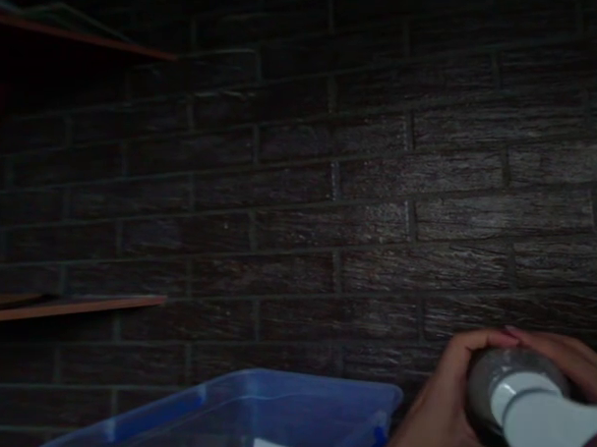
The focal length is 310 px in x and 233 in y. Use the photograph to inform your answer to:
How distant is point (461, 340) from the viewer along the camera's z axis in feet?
0.65

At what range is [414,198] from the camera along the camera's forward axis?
1.751 ft

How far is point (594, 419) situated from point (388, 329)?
46.8 cm

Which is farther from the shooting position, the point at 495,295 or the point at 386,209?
the point at 386,209

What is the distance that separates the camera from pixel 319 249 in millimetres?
639

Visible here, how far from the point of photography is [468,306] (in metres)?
0.46

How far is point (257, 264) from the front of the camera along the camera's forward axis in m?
0.71

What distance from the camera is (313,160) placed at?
66.1 centimetres

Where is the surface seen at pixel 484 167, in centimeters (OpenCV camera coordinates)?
(27.7, -13.0, 46.0)

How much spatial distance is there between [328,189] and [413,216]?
0.580ft

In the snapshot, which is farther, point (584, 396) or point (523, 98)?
point (523, 98)

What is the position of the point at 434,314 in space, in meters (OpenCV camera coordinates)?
(0.200, 0.205, 0.493)

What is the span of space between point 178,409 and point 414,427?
517mm

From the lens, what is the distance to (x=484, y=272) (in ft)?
1.46

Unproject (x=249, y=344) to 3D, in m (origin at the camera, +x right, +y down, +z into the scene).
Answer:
(-0.082, 0.301, 0.709)

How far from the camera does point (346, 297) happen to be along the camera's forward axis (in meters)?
0.60

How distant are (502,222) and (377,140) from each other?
0.31m

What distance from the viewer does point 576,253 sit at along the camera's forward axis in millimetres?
360

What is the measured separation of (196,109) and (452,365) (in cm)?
81.8

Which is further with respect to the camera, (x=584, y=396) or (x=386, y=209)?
(x=386, y=209)

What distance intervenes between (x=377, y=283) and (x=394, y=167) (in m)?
0.28
